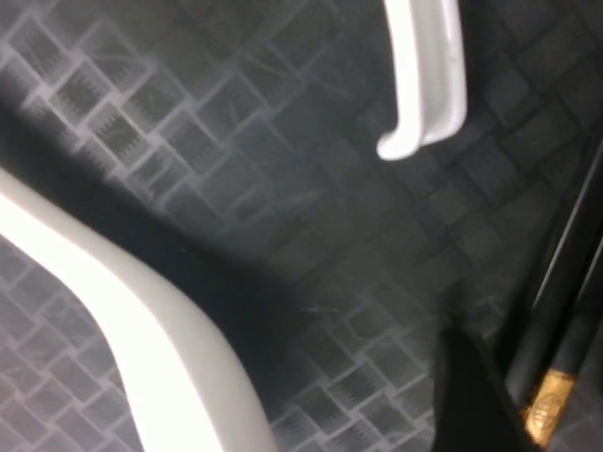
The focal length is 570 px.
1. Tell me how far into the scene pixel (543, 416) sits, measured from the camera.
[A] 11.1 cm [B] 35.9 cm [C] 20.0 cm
A
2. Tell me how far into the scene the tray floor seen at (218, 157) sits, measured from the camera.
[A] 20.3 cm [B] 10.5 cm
B
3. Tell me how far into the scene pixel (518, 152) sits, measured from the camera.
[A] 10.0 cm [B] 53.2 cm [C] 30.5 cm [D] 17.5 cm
A
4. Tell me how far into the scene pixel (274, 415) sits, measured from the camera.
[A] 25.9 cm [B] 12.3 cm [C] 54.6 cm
B
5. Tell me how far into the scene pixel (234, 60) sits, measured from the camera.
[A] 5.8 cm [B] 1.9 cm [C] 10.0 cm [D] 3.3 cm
C
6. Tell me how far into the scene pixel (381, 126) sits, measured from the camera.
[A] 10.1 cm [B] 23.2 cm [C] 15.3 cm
A
